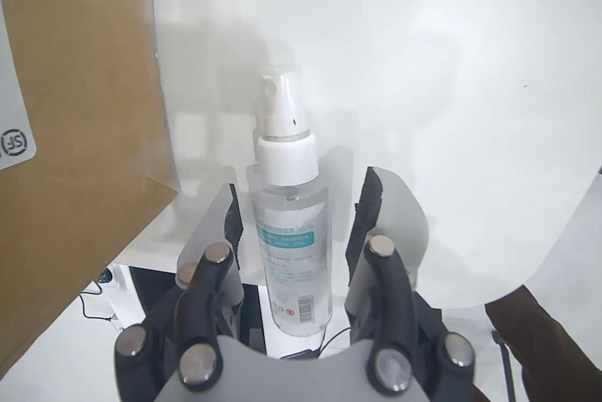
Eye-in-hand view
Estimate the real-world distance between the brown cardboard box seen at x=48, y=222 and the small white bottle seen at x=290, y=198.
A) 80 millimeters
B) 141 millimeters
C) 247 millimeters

A

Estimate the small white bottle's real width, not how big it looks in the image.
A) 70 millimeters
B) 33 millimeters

B

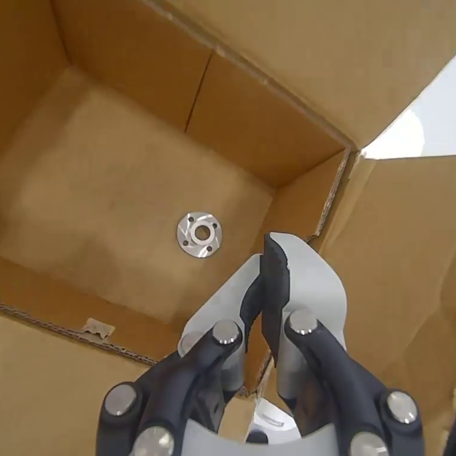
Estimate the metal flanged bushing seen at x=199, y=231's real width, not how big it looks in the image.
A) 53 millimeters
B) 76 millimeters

A

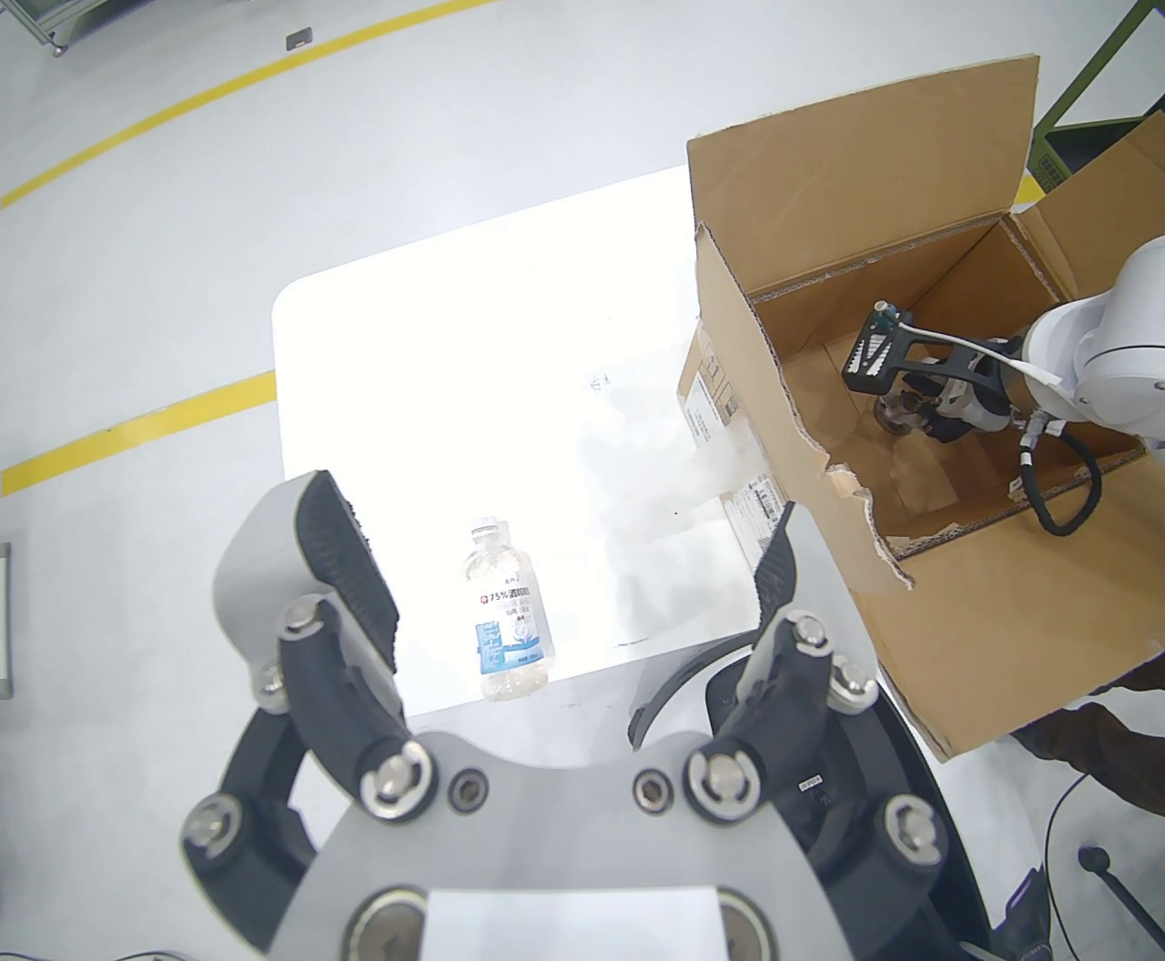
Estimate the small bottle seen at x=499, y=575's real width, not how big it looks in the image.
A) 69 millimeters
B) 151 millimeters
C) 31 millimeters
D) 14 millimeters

A

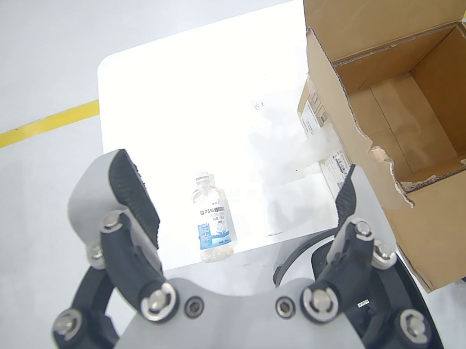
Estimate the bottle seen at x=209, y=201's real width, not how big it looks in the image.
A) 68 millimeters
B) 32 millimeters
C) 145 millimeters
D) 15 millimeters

A

